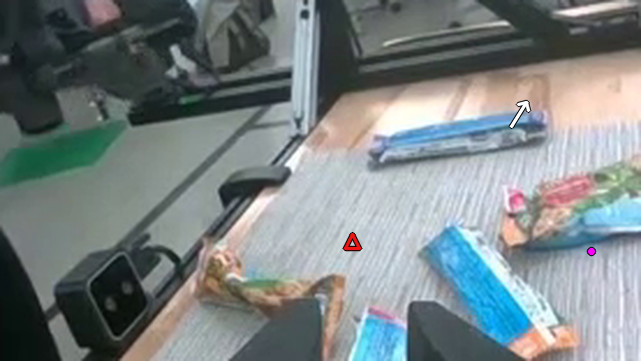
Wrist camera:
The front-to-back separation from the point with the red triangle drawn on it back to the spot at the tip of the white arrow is 143mm.
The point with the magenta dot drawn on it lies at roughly 418mm from the camera.
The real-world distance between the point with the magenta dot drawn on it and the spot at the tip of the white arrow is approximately 249mm.
